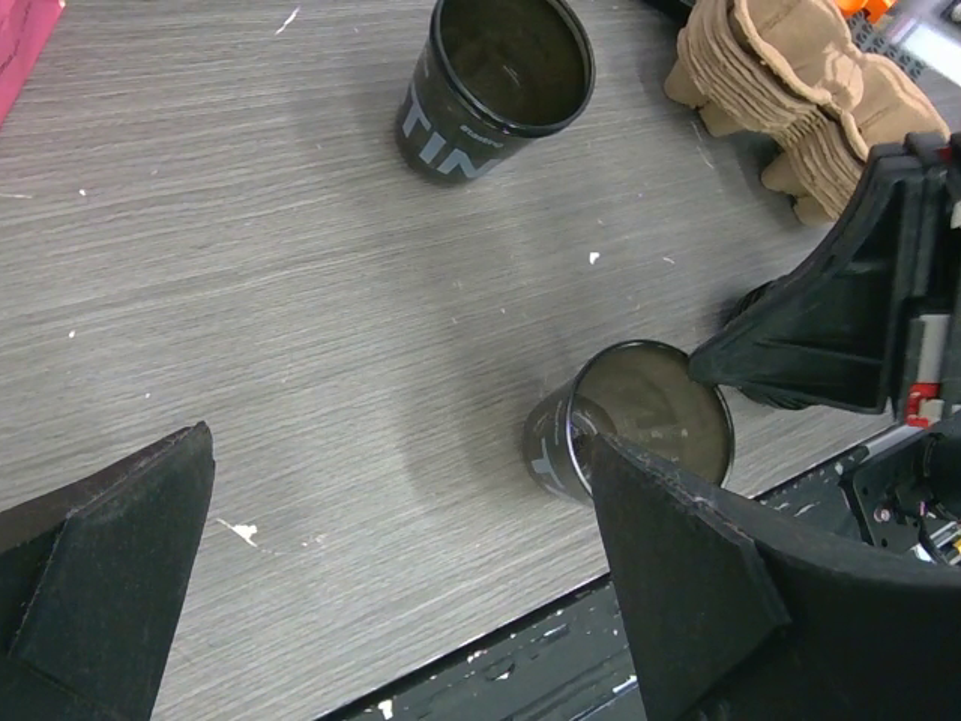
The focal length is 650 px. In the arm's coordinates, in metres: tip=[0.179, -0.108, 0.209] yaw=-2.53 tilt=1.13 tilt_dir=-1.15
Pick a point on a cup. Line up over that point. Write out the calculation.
Cup: pixel (502, 78)
Spot straight below the gripper: (262, 478)
Gap right in the picture ≈ 0.117 m
Gap up in the picture ≈ 0.226 m
Picture right, in the arm's axes = (cos(yaw), sin(yaw)) = (cos(-2.53), sin(-2.53)) = (-0.819, -0.574)
Picture up, in the arm's axes = (-sin(yaw), cos(yaw)) = (0.574, -0.819)
Move = gap right × picture right + gap up × picture up = 0.117 × (-0.819, -0.574) + 0.226 × (0.574, -0.819) = (0.034, -0.252) m
Target = tip + move = (0.179, -0.108) + (0.034, -0.252) = (0.213, -0.360) m
Distance to move = √(0.034² + (-0.252)²) = 0.254 m
Already lined up (within 0.02 m)? 0.254 ≥ 0.02, so no
